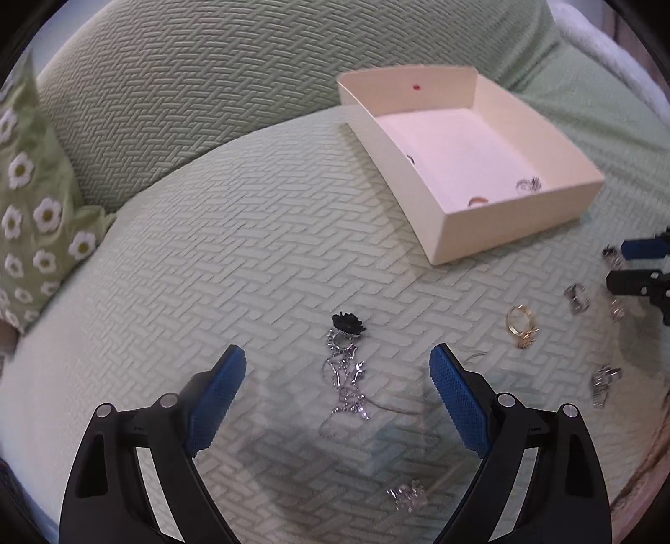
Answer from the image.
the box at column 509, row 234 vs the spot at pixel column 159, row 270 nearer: box at column 509, row 234
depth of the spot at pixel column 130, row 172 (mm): 247
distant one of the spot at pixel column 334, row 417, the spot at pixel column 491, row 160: spot at pixel column 491, row 160
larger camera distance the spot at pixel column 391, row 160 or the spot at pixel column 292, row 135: spot at pixel column 292, row 135
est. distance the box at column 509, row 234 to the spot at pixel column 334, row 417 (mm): 148
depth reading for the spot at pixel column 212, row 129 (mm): 251
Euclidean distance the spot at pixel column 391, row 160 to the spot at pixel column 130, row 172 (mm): 337
